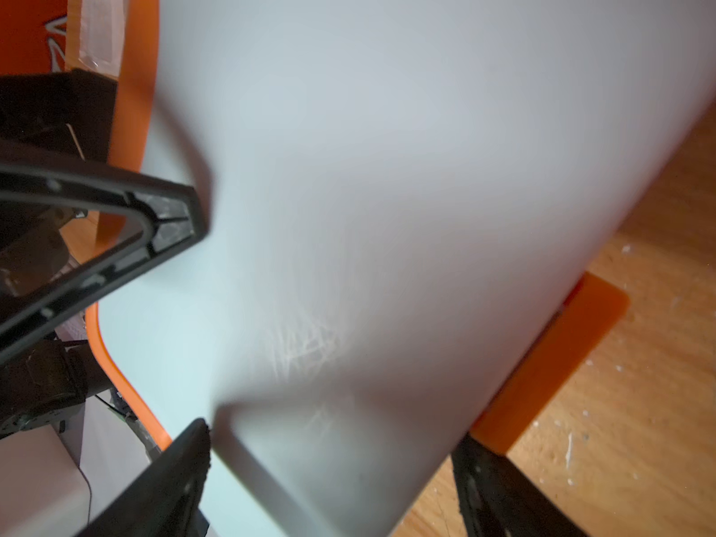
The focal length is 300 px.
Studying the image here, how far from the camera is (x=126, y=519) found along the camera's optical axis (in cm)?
5.7

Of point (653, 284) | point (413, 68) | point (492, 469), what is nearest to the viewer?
point (413, 68)

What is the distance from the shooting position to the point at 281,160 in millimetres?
68

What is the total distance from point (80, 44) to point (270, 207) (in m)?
0.535

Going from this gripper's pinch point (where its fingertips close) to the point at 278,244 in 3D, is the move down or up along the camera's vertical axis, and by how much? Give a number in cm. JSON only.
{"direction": "up", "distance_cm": 5.5}

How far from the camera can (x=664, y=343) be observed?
172 millimetres

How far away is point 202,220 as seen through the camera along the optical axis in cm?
8.0

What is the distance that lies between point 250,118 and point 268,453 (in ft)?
0.293

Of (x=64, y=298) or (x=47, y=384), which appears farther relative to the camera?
(x=47, y=384)

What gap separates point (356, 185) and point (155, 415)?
11.7 centimetres

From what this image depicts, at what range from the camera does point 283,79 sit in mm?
64

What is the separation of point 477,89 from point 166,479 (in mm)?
100

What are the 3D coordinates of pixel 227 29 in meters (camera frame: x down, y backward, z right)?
(-0.053, -0.068, -0.032)

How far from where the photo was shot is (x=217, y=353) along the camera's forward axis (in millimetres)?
92

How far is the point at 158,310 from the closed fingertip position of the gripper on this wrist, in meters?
0.072

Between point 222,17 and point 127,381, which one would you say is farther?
point 127,381

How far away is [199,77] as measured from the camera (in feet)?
0.244

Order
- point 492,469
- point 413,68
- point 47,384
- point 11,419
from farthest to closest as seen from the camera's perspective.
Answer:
point 47,384 > point 11,419 > point 492,469 > point 413,68

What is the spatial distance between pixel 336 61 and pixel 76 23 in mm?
570

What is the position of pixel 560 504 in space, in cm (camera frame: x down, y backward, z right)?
(13.5, -20.0, 12.3)

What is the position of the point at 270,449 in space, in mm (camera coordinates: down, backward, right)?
(52, -91, -27)

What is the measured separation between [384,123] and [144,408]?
133 millimetres

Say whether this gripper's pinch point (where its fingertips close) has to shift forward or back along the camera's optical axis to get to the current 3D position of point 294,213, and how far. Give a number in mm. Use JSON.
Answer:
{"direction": "back", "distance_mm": 26}

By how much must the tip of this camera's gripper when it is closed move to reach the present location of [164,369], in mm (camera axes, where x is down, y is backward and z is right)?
(-14, -9, -63)

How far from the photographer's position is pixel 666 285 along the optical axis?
16.8 centimetres

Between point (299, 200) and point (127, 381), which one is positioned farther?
point (127, 381)

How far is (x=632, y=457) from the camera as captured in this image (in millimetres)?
182
